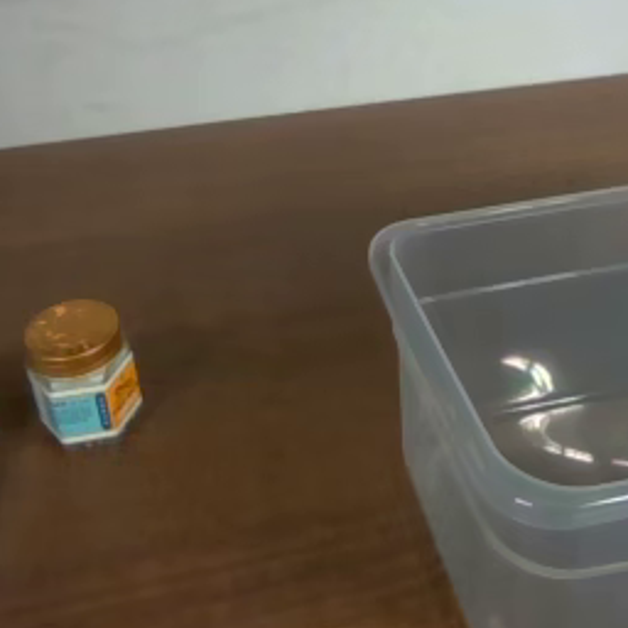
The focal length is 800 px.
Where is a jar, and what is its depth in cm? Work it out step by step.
Position in the image: (82, 371)
Endpoints: (64, 302), (98, 440)
Size in pixels = sqrt((98 - 64)^2 + (440 - 302)^2) = 142 px
Physical size ≈ 5.9 cm
Distance = focal length * physical size / size in pixels = 800 * 5.9 / 142 = 33.2 cm
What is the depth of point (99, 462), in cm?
32.7
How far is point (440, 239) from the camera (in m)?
0.286
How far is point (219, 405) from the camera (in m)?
0.352
